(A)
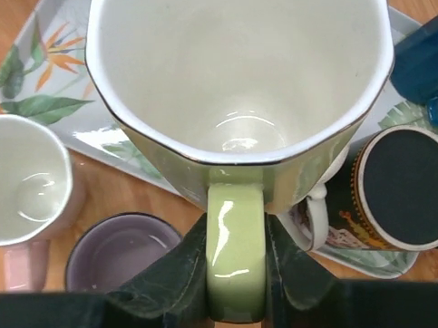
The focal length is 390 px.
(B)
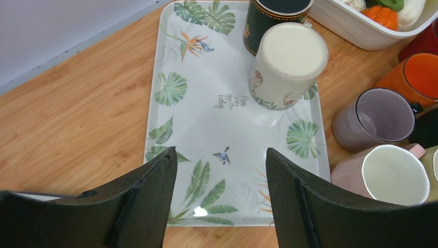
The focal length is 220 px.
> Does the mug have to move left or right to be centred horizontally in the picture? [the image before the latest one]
right
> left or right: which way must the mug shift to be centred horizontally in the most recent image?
left
